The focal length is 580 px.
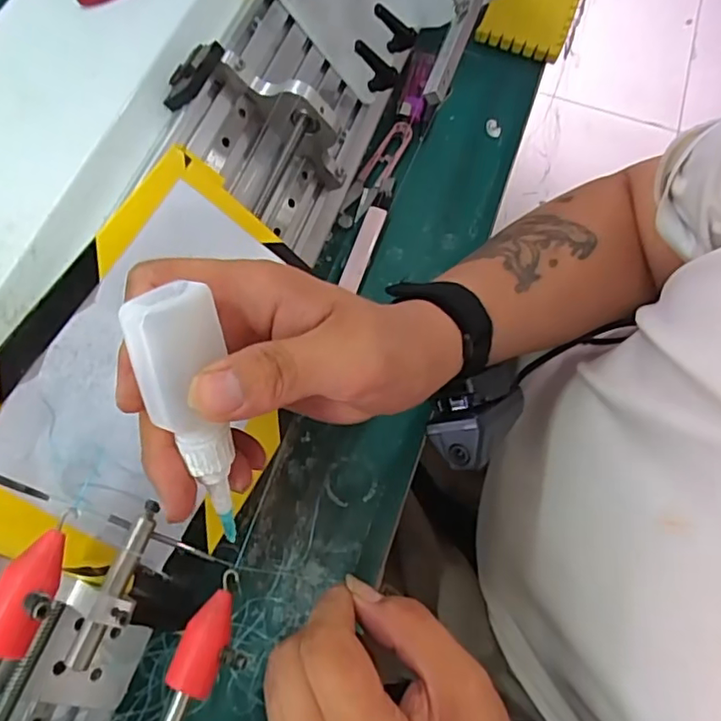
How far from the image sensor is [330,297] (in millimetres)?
239

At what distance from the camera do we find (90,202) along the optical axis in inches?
12.83

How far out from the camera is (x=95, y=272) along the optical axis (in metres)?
0.284

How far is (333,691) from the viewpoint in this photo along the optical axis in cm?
23.5

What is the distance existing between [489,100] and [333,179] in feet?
0.671

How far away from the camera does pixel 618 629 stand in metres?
0.290

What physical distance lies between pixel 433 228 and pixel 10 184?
0.306m

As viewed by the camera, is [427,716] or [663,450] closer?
[427,716]

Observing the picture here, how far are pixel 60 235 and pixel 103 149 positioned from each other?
0.061m

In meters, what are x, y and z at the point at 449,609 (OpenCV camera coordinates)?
(0.069, 0.193, 0.463)

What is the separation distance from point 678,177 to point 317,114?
0.223 metres

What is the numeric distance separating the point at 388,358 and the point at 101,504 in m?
0.158

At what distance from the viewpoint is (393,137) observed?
1.634ft

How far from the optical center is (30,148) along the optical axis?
32.4 centimetres

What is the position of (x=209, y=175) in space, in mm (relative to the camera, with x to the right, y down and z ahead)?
(-84, -103, 314)

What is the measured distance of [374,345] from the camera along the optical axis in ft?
0.759

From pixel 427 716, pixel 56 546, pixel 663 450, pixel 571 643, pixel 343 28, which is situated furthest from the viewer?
pixel 343 28

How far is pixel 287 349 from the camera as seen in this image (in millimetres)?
221

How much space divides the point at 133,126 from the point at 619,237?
1.037 feet

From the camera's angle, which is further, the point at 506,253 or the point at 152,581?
the point at 506,253

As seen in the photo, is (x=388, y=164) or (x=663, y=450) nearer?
(x=663, y=450)

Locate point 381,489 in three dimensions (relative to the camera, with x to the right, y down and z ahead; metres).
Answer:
(0.013, 0.086, 0.393)

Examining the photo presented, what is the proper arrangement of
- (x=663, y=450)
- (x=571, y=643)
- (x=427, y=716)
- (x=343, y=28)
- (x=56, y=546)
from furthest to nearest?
(x=343, y=28) → (x=571, y=643) → (x=663, y=450) → (x=427, y=716) → (x=56, y=546)
